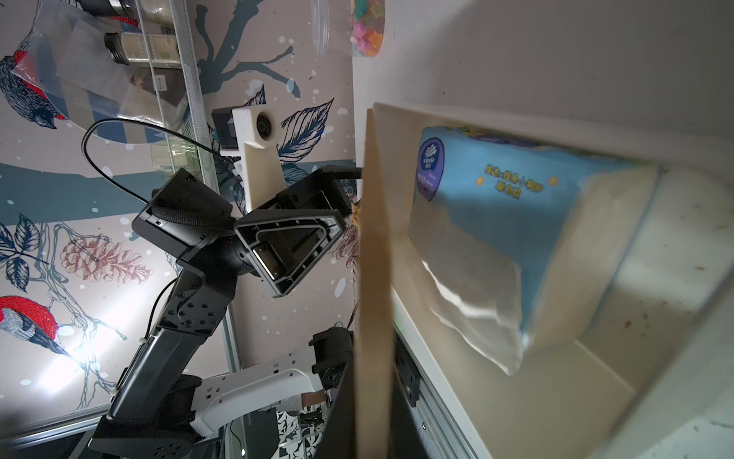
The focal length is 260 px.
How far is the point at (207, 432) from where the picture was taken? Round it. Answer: 38 centimeters.
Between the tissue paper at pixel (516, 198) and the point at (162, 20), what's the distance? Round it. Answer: 61 centimeters.
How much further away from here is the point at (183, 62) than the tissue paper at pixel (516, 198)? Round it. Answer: 32 centimeters.
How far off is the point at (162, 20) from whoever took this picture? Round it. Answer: 44 centimeters.
